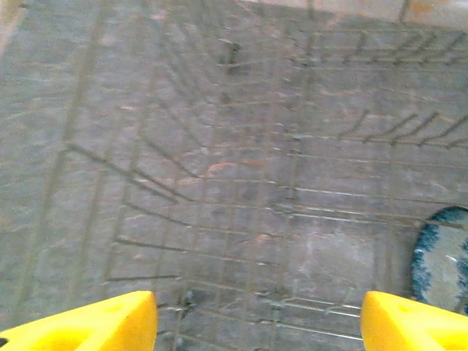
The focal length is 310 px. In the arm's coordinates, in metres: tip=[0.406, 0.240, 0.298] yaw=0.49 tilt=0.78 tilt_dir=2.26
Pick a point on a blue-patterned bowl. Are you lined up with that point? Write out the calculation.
Blue-patterned bowl: pixel (461, 255)
Spot straight below the gripper: (305, 291)
Gap right in the picture ≈ 0.157 m
Gap up in the picture ≈ 0.034 m
Picture right, in the arm's axes = (cos(yaw), sin(yaw)) = (cos(0.49), sin(0.49)) = (0.882, 0.471)
Picture up, in the arm's axes = (-sin(yaw), cos(yaw)) = (-0.471, 0.882)
Move = gap right × picture right + gap up × picture up = 0.157 × (0.882, 0.471) + 0.034 × (-0.471, 0.882) = (0.122, 0.104) m
Goal = tip + move = (0.406, 0.240) + (0.122, 0.104) = (0.528, 0.344) m
Length of the move = √(0.122² + 0.104²) = 0.160 m
Lined up (within 0.02 m)? 0.160 ≥ 0.02, so no
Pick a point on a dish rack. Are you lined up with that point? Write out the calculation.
Dish rack: pixel (245, 161)
Spot straight below the gripper: (305, 291)
Gap right in the picture ≈ -0.071 m
Gap up in the picture ≈ 0.162 m
Picture right, in the arm's axes = (cos(yaw), sin(yaw)) = (cos(0.49), sin(0.49)) = (0.882, 0.471)
Picture up, in the arm's axes = (-sin(yaw), cos(yaw)) = (-0.471, 0.882)
Move = gap right × picture right + gap up × picture up = -0.071 × (0.882, 0.471) + 0.162 × (-0.471, 0.882) = (-0.139, 0.109) m
Goal = tip + move = (0.406, 0.240) + (-0.139, 0.109) = (0.267, 0.349) m
Length of the move = √((-0.139)² + 0.109²) = 0.177 m
Lined up (within 0.02 m)? 0.177 ≥ 0.02, so no
